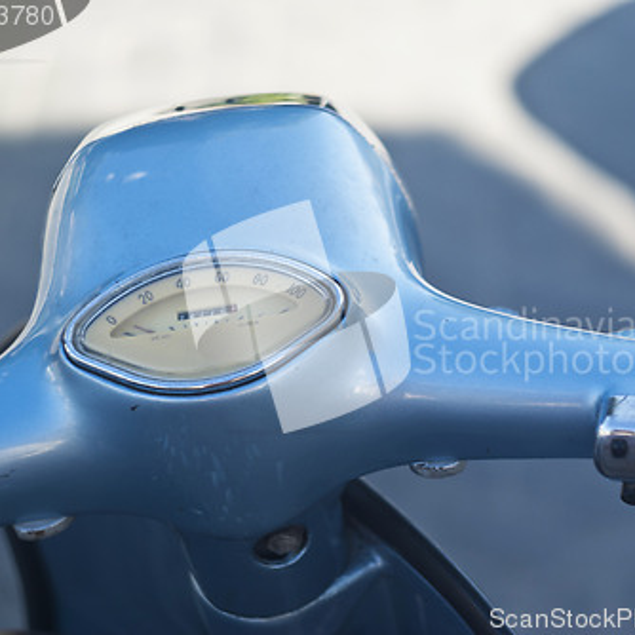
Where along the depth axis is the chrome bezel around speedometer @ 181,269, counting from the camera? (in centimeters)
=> ~85.2 cm
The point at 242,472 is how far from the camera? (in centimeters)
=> ~81.4 cm
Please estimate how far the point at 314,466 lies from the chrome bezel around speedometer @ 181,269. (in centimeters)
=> ~10.0 cm
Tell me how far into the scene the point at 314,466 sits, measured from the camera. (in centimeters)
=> ~82.5 cm
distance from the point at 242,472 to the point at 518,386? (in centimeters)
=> ~11.2 cm
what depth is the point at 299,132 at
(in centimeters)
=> ~92.2 cm
